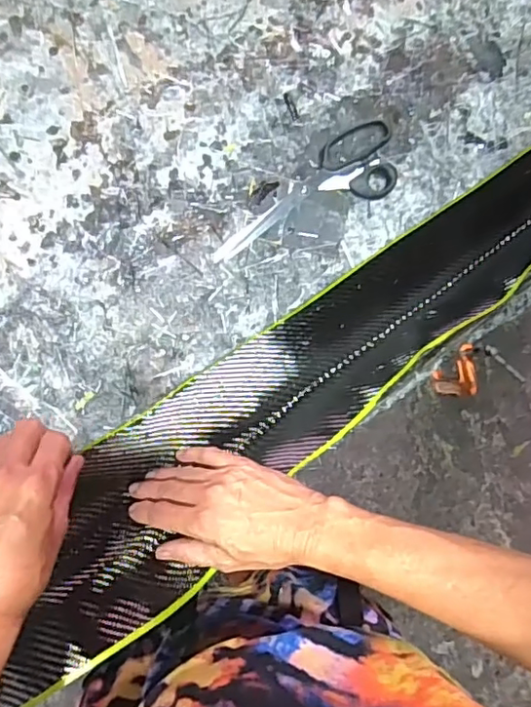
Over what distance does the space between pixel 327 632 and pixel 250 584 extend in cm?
28.2

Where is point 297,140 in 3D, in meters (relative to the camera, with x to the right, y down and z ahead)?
(0.037, -0.241, 0.645)

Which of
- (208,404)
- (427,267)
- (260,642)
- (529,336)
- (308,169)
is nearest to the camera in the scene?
(260,642)

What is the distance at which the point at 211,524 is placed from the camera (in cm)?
42.2

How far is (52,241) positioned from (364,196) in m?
0.350

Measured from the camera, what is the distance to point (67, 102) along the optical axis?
609mm

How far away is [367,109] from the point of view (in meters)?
0.659

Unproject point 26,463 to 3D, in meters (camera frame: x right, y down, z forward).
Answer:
(-0.156, 0.072, 0.369)

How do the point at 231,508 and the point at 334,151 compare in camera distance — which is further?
the point at 334,151

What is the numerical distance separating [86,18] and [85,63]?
0.159 ft

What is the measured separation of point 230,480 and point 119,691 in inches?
11.38

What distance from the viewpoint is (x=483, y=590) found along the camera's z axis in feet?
1.233

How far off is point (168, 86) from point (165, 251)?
18.5cm

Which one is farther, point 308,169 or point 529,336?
point 529,336

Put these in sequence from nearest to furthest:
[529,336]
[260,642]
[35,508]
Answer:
1. [35,508]
2. [260,642]
3. [529,336]

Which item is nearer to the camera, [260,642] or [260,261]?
[260,642]

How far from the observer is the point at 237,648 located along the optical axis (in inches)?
16.78

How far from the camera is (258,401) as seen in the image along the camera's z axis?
1.805 feet

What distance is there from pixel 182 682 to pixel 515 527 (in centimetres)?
134.0

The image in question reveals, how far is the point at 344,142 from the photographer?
65.2cm

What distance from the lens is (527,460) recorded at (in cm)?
154.2

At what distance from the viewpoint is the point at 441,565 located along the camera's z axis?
1.282ft

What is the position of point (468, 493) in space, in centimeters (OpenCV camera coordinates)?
(53.1, 36.7, 148.3)
